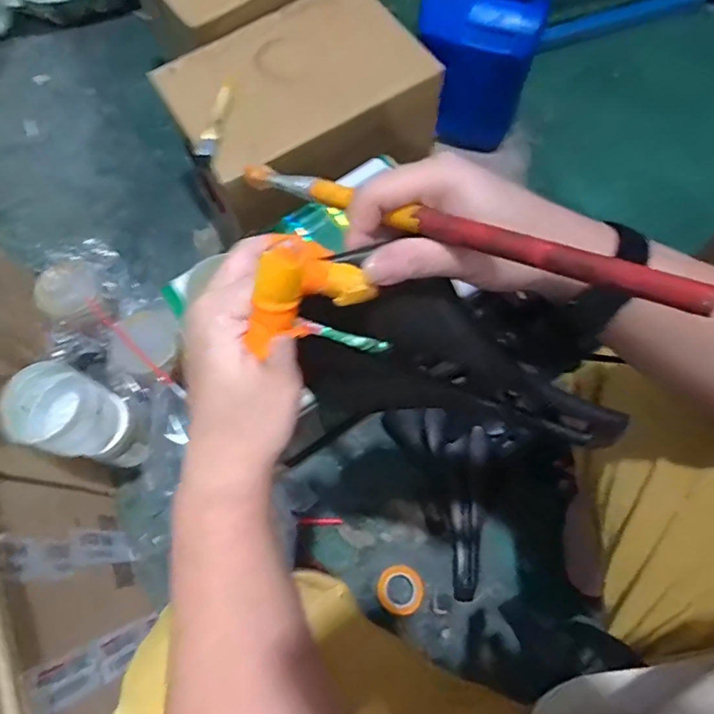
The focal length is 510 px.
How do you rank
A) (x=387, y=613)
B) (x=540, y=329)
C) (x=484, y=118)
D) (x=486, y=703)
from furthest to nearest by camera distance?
(x=484, y=118)
(x=387, y=613)
(x=486, y=703)
(x=540, y=329)

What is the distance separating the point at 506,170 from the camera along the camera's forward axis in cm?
101.0

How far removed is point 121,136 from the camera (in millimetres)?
969

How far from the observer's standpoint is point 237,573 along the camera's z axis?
0.757 ft

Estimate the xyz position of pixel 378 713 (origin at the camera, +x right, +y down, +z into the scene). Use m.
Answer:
(0.012, 0.221, 0.321)

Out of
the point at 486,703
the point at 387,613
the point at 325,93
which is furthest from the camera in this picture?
the point at 325,93

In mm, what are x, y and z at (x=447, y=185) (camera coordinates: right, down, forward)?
(45, -85, 251)

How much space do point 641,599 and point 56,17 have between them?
1421 mm

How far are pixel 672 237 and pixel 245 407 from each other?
2181mm

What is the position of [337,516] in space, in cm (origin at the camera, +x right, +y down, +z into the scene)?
(-2.9, 23.3, 74.8)

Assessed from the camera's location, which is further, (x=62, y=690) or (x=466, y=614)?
(x=466, y=614)

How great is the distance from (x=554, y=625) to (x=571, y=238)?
0.612m

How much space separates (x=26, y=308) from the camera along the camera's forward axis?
741mm

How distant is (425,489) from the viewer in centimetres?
76.3

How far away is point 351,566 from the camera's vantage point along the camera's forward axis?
0.731 meters

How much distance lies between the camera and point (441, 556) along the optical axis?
0.735 meters

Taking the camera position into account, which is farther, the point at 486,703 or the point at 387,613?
the point at 387,613

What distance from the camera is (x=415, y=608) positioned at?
697mm

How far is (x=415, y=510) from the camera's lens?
75.6cm

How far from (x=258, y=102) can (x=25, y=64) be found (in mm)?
762

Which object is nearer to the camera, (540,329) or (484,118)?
(540,329)

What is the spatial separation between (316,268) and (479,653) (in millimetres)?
647

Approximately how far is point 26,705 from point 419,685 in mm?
309
